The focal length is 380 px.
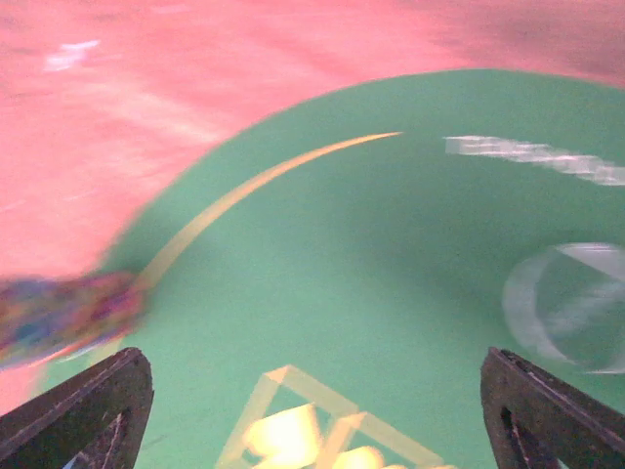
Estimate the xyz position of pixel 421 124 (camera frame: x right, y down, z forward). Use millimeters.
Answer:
(63, -63, 217)

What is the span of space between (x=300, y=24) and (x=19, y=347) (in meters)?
0.237

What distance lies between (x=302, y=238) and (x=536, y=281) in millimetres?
122

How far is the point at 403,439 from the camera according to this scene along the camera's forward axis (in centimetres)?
18.4

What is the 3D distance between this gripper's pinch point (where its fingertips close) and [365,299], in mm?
110

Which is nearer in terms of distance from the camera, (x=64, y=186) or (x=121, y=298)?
(x=121, y=298)

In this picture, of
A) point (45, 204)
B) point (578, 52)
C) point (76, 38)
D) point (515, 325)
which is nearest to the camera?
point (515, 325)

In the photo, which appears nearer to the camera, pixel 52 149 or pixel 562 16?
pixel 562 16

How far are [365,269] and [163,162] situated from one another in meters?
0.146

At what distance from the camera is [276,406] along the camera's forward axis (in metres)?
0.198

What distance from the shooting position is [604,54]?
0.687ft

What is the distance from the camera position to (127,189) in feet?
0.806

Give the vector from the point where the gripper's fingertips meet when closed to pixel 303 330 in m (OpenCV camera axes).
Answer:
(-0.006, 0.017, 0.109)

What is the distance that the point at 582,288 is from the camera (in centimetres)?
18.3

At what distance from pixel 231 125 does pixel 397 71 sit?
0.353 ft

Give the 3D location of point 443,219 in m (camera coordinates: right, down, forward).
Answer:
(0.071, -0.008, 0.203)

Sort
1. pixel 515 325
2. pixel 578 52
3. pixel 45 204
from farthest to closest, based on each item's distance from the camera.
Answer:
pixel 45 204, pixel 578 52, pixel 515 325

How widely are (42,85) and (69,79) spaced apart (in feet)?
0.075

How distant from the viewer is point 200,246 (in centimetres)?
22.5

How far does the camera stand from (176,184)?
0.780ft

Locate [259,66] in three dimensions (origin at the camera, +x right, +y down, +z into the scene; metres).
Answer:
(-0.034, -0.109, 0.248)

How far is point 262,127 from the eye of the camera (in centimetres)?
23.5

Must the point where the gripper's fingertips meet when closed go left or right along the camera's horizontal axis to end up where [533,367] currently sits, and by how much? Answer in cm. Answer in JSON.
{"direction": "right", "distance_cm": 4.5}

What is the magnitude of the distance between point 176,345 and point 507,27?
267mm

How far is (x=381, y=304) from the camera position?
7.85 inches

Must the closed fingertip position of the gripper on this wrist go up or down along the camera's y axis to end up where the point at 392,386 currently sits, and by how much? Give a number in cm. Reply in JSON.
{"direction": "down", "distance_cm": 4.2}

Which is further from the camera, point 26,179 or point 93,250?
point 26,179
